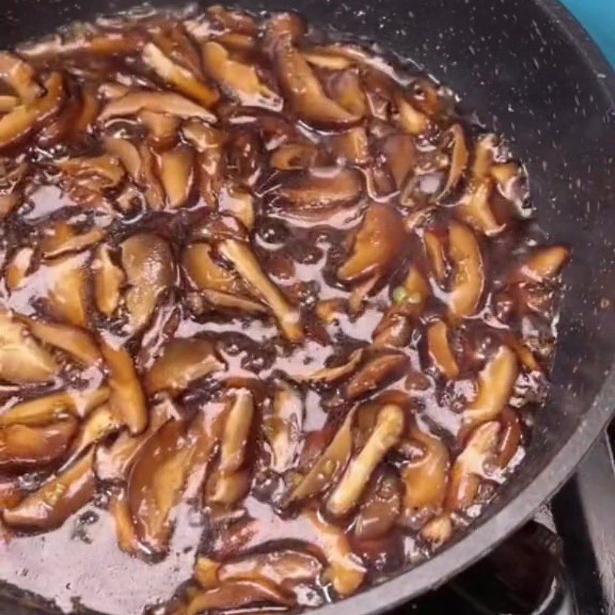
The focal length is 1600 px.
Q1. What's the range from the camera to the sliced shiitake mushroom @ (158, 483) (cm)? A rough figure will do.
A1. 58 centimeters

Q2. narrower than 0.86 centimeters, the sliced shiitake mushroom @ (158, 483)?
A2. No

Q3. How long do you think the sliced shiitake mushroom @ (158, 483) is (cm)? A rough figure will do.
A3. 5 centimeters

